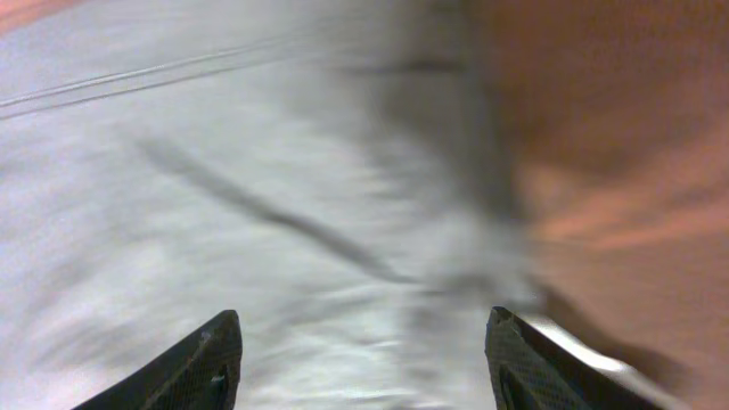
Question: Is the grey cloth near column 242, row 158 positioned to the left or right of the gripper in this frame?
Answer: Left

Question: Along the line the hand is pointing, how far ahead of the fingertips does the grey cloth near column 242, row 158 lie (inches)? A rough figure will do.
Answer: 5 in

